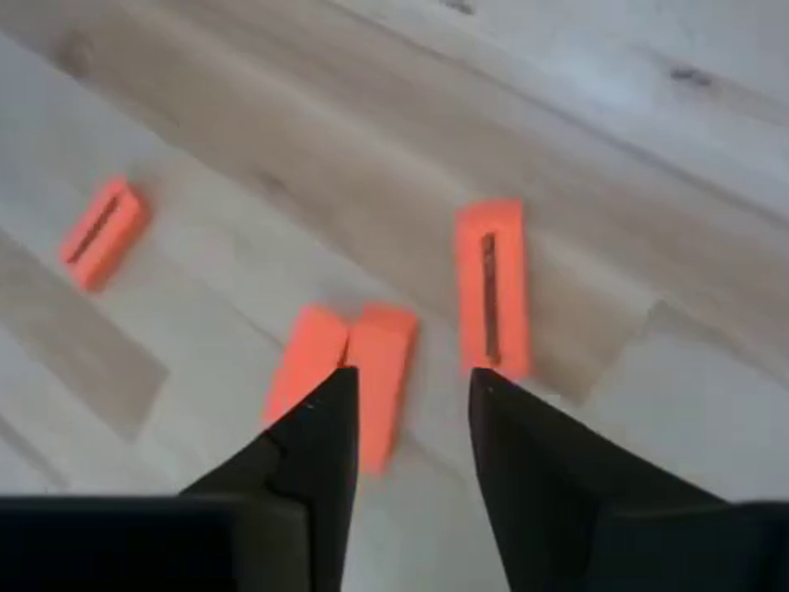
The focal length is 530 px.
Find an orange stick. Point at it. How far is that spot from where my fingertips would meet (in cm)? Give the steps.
Where the fingertips would meet: at (415, 388), depth ~ 10.9 cm
Orange stick: at (489, 222), depth ~ 17.1 cm
Forward = object depth - fingertip depth = 17.1 - 10.9 = 6.2 cm
Right of the fingertips ~ 3.0 cm
Down from the fingertips ~ -4.2 cm
Total distance = sqrt(forward**2 + right**2 + down**2) = sqrt(6.2**2 + 3.0**2 + (-4.2)**2) = 8.1 cm
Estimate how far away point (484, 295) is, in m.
0.173
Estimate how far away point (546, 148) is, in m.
0.170
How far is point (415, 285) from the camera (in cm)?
19.0
